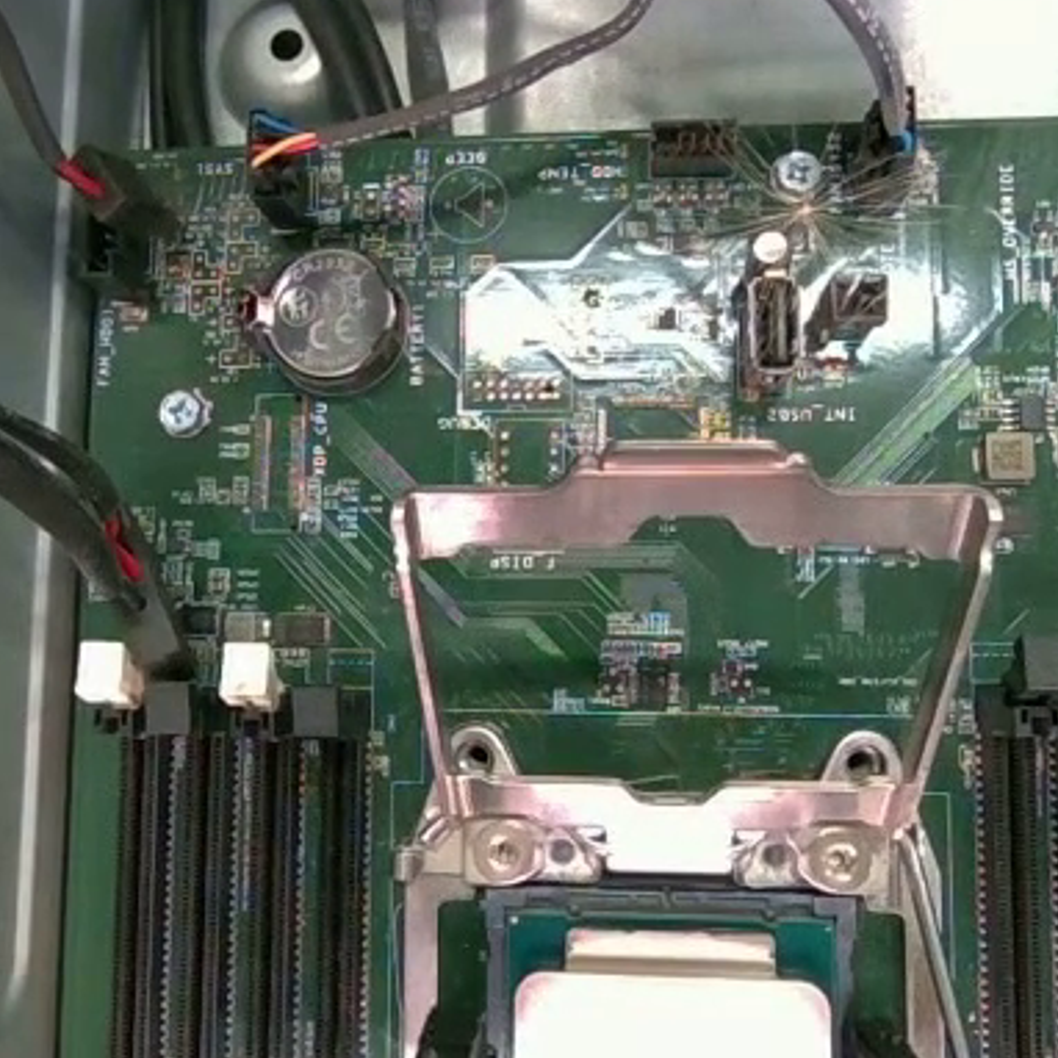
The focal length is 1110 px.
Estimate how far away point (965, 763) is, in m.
0.154
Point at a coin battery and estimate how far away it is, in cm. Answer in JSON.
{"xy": [333, 319], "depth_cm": 16.5}
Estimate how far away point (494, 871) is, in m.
0.154
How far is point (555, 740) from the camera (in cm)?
16.1
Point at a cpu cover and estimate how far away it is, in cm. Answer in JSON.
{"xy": [699, 499], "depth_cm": 11.3}
